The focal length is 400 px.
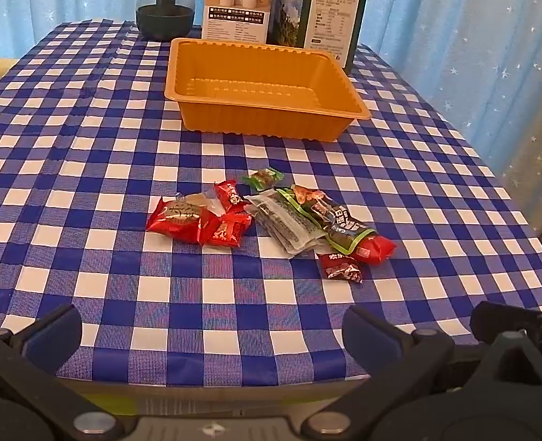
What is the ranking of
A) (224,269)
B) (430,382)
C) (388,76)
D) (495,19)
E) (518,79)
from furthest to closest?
(518,79), (495,19), (388,76), (224,269), (430,382)

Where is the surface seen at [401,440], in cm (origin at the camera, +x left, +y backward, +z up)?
(-2.3, -5.6, -3.6)

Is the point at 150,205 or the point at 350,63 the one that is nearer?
the point at 150,205

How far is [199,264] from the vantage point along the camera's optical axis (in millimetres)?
368

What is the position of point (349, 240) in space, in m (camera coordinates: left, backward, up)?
(-0.077, -0.386, -0.019)

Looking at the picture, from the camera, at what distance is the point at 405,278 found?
0.40 metres

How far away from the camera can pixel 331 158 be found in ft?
1.77

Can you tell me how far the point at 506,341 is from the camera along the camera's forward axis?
85 mm

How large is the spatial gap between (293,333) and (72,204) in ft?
0.86

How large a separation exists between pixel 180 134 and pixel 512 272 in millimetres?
473

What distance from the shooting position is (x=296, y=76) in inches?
26.06

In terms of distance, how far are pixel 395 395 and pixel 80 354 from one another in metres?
0.27

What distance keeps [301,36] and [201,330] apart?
1.934 ft

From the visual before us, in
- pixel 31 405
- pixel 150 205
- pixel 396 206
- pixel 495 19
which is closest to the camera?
pixel 31 405

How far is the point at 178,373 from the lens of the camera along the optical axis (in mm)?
278

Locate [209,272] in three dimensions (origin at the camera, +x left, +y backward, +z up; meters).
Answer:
(0.056, -0.363, -0.048)

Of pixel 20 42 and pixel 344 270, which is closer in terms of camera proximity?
pixel 344 270

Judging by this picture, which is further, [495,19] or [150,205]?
[495,19]

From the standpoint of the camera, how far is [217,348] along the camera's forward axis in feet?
1.00

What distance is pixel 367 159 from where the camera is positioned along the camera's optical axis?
55.9 centimetres

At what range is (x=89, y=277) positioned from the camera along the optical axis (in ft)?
1.08

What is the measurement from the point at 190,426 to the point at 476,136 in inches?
51.64

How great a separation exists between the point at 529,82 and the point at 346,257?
1.09 metres
